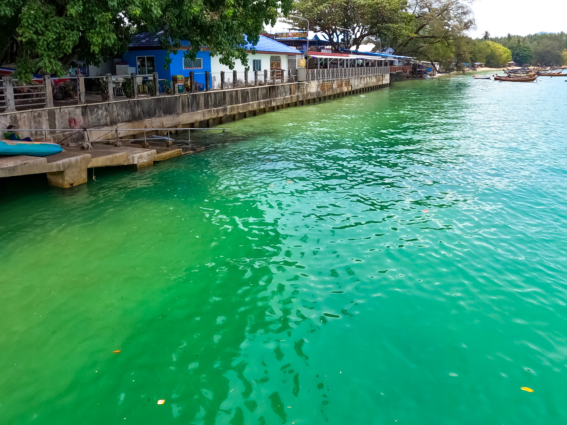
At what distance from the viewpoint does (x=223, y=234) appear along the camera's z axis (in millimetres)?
10671

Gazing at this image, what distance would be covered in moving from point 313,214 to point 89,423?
303 inches

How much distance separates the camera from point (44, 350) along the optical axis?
6523mm

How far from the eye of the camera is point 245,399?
5665 mm

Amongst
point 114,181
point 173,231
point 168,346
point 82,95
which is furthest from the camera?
point 82,95

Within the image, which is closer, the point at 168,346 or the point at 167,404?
the point at 167,404

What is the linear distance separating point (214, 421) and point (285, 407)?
872 mm

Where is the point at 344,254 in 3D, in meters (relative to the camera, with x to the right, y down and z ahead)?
(1.30, 0.89, 9.59)

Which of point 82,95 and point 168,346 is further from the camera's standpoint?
point 82,95

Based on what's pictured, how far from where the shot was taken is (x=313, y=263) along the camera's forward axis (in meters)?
9.15

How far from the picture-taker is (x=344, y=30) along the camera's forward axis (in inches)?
2569

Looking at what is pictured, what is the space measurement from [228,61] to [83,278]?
13666 mm

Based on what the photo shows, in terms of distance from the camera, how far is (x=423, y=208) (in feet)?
40.3

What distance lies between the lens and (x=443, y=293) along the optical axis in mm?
8088

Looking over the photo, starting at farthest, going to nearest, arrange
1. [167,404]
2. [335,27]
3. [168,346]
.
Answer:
[335,27]
[168,346]
[167,404]

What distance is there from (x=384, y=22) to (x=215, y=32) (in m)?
50.8

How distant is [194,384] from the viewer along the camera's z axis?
5.90 metres

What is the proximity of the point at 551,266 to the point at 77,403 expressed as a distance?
8836 mm

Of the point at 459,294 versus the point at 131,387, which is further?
the point at 459,294

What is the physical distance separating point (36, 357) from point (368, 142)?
1834cm

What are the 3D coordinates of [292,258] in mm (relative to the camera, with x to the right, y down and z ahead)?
(183, 954, 9419)

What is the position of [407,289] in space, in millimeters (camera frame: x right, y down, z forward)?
(2266, 1410, 8205)

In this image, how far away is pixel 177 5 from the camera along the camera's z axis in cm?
1726
